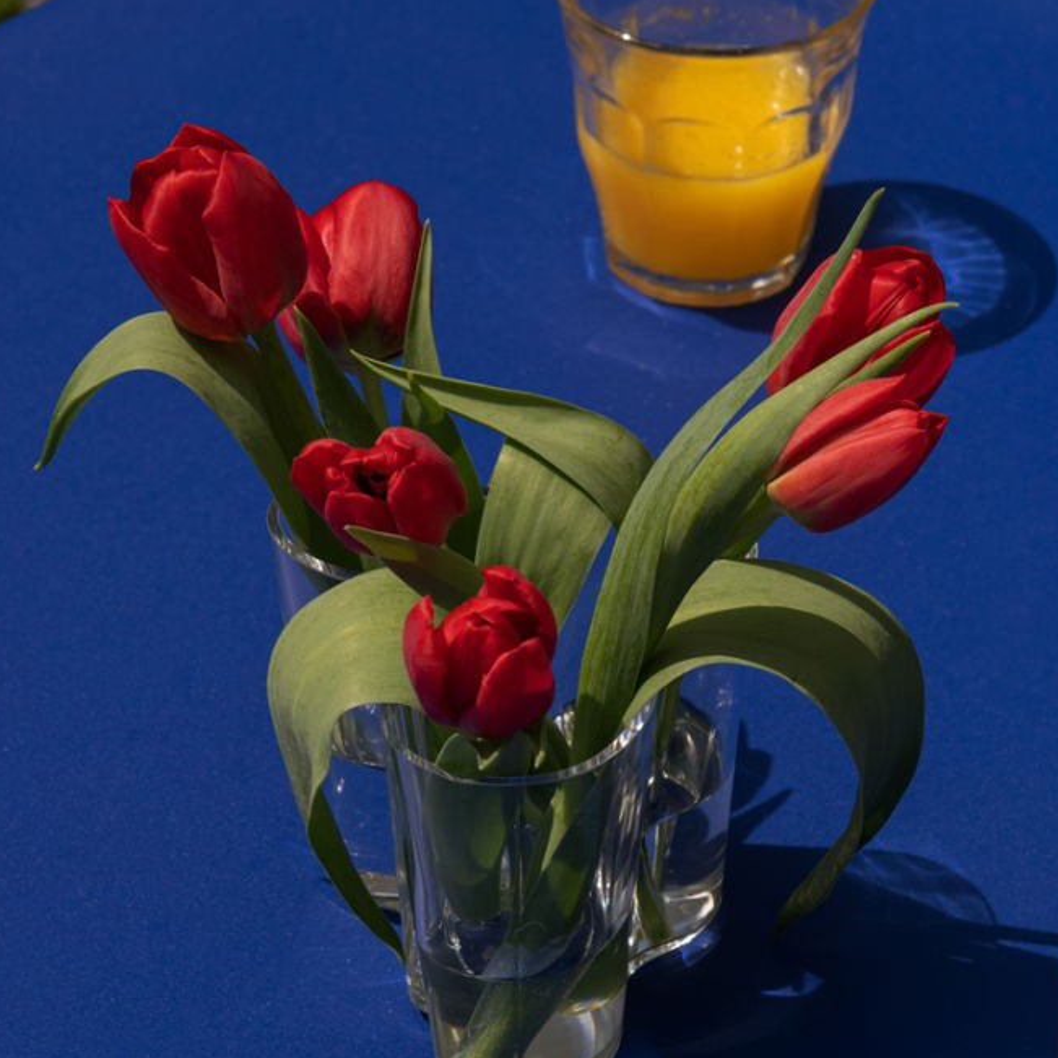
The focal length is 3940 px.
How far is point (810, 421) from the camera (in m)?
0.856
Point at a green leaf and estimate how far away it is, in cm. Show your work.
Location: (655, 514)
Opposite edges: (577, 748), (873, 195)
Apparent size = sqrt((873 - 577)^2 + (748 - 195)^2) = 627 px
Actual size ≈ 13.5 cm
Distance from the camera = focal length * actual size / apparent size = 3940 * 13.5 / 627 = 84.8 cm
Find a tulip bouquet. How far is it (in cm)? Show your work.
Location: (525, 572)
Opposite edges: (205, 129), (782, 917)
Apparent size = sqrt((782 - 205)^2 + (917 - 129)^2) = 977 px
Actual size ≈ 21.4 cm
Distance from the camera = focal length * actual size / apparent size = 3940 * 21.4 / 977 = 86.3 cm
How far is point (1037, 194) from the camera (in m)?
1.190
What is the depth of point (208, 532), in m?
1.069
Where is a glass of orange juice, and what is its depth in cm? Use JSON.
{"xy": [709, 77], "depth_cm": 112.8}
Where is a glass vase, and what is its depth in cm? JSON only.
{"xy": [517, 909], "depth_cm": 86.5}
